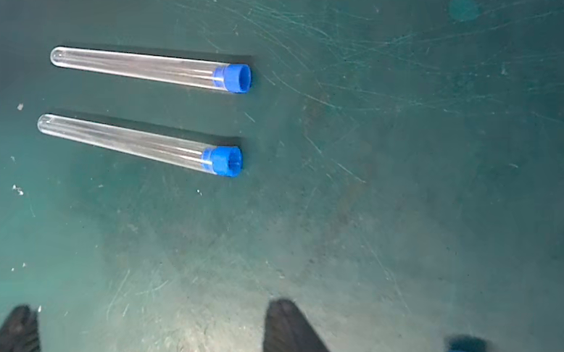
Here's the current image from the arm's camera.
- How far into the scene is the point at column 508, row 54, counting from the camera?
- 0.256 meters
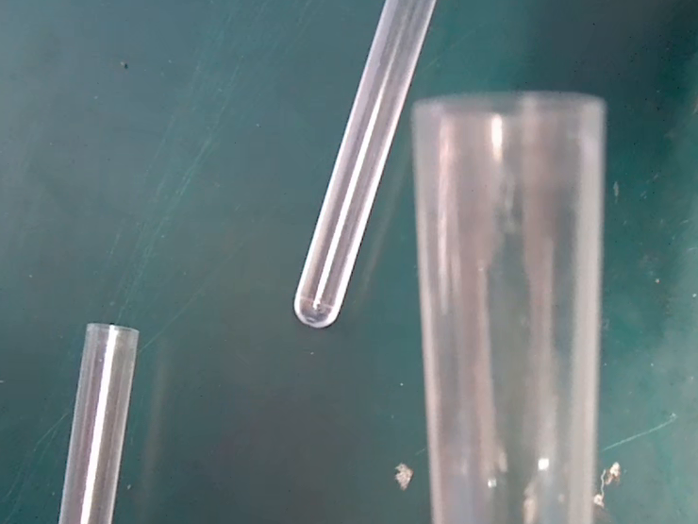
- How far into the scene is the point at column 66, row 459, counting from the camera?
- 0.238 meters
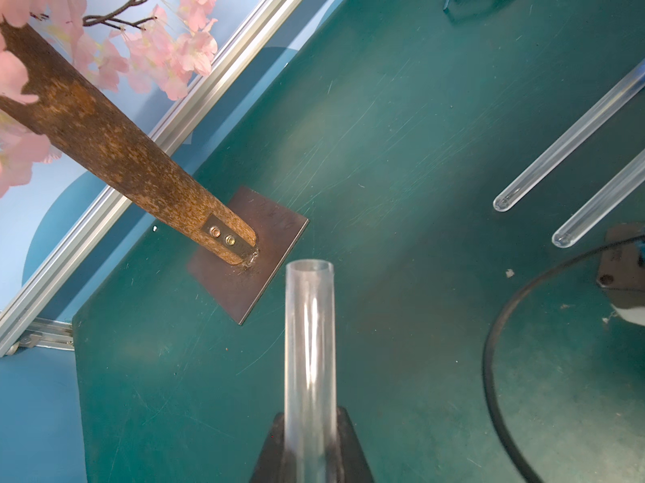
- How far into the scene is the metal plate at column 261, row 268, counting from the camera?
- 0.312 meters
